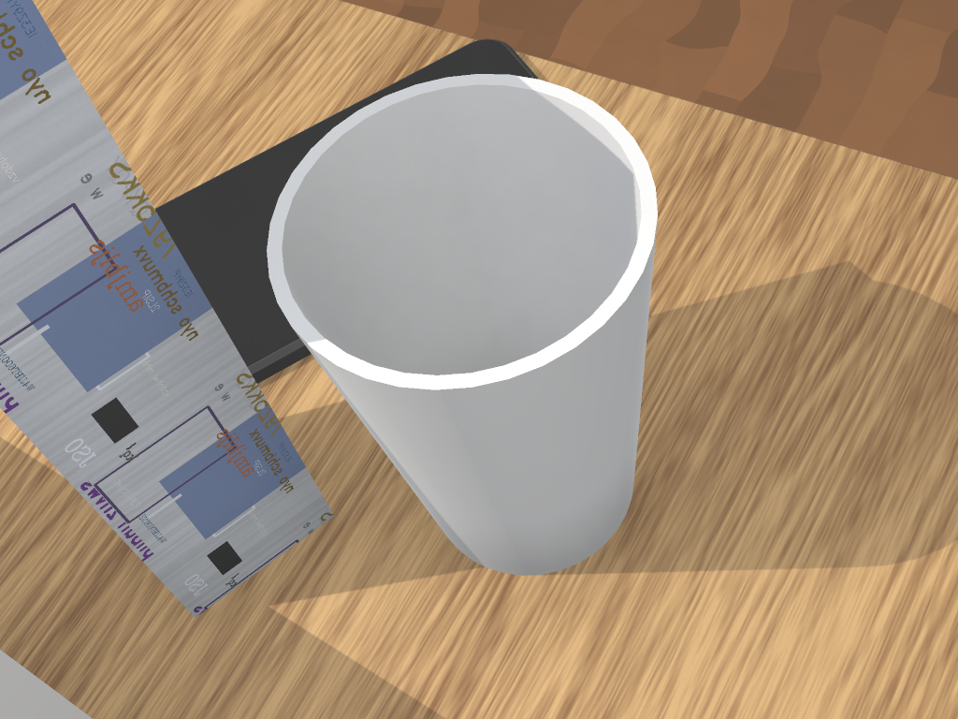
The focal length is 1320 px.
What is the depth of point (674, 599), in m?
0.32
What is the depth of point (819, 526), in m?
0.32
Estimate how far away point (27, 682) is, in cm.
24.3
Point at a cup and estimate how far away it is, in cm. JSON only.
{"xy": [476, 281], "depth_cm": 31.5}
